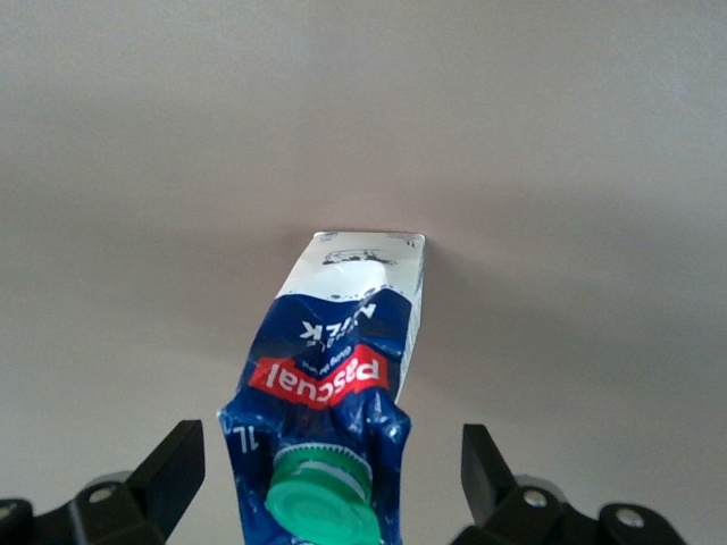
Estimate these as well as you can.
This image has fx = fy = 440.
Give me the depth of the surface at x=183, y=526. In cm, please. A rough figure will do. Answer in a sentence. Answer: The depth of the surface at x=183, y=526 is 43 centimeters.
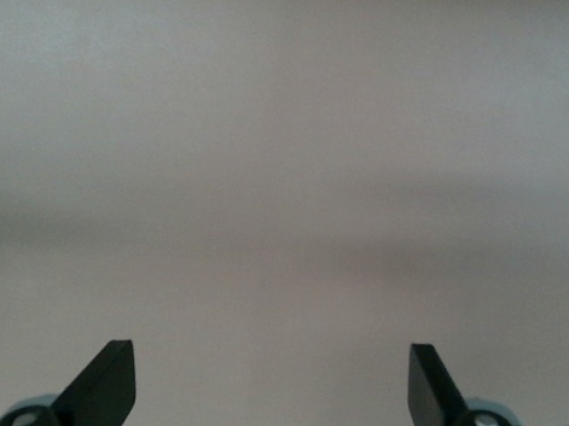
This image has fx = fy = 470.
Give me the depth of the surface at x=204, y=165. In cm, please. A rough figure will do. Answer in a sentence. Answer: The depth of the surface at x=204, y=165 is 55 centimeters.
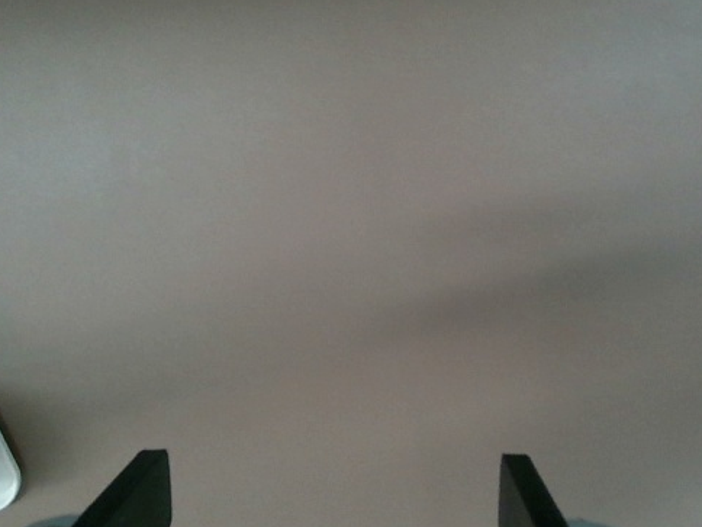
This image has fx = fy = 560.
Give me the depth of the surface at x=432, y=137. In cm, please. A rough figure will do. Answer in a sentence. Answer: The depth of the surface at x=432, y=137 is 52 centimeters.
